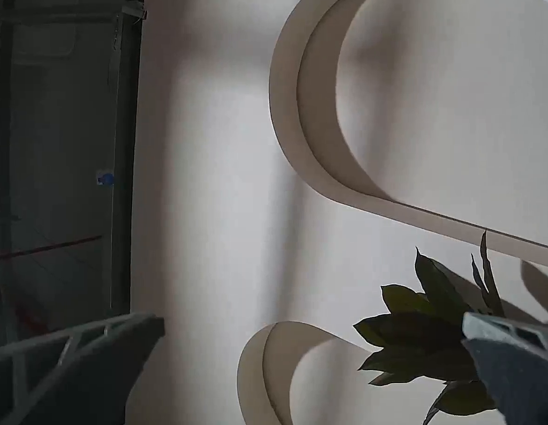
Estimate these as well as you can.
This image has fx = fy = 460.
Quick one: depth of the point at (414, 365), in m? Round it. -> about 1.10 metres
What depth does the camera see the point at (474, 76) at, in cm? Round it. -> about 137 centimetres
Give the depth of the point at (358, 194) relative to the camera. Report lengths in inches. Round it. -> about 65 inches
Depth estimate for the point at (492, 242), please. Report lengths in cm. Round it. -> about 129 centimetres
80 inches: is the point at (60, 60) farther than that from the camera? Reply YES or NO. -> YES
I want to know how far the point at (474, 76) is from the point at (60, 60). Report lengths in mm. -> about 3417 millimetres
